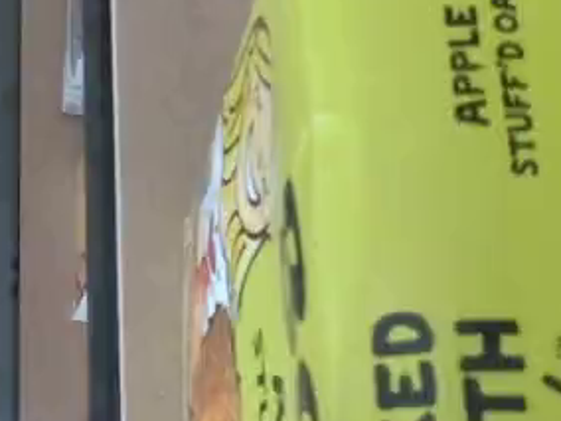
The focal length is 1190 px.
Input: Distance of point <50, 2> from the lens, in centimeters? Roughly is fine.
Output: 103 cm
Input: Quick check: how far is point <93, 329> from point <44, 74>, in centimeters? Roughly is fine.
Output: 72 cm
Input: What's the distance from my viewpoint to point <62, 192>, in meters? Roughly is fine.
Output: 0.98 m
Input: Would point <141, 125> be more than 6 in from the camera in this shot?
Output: yes
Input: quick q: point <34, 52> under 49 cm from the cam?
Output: no
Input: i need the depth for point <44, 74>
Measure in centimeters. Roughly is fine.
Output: 101 cm
